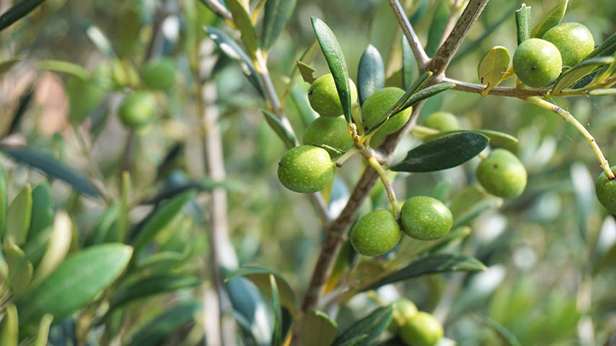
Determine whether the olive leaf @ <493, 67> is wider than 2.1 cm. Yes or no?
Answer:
no
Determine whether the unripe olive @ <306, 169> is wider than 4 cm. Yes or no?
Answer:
no
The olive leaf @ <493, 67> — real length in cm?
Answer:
1.7
